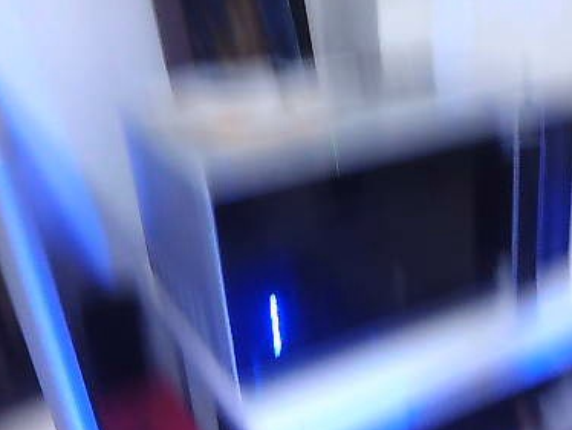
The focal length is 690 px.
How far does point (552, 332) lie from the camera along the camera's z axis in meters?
0.83

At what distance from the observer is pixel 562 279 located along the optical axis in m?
0.86

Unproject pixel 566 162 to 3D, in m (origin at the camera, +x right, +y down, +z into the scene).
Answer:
(0.323, -0.060, 0.787)

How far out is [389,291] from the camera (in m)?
0.76

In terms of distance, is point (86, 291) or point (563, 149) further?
point (86, 291)

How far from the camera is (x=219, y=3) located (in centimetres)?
106.9

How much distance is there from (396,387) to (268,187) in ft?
0.91

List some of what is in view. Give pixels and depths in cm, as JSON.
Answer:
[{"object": "microwave", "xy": [380, 251], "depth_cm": 73.7}]

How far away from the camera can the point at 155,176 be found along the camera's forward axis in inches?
30.57

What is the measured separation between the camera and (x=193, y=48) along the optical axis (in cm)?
106.6

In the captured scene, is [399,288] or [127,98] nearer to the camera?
[399,288]

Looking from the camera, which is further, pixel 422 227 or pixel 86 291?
pixel 86 291

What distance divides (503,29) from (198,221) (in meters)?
0.80

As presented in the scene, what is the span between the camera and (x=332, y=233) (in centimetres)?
69.9

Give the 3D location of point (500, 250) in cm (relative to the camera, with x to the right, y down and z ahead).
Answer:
(25.5, 4.2, 81.4)

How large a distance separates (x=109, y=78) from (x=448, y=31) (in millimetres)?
572

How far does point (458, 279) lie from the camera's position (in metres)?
0.80

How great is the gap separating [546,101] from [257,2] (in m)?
0.53
